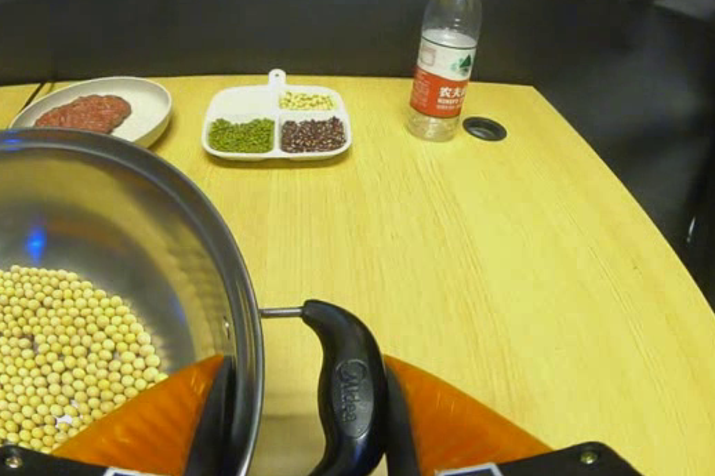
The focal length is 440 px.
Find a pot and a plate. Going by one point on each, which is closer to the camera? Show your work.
Pot: at (53, 199), depth ≈ 22.2 cm
Plate: at (243, 102), depth ≈ 53.0 cm
Compare the depths: 22.2 < 53.0
Closer to the camera: pot
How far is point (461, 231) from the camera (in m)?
0.369
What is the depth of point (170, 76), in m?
0.632
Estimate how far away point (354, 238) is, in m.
0.365
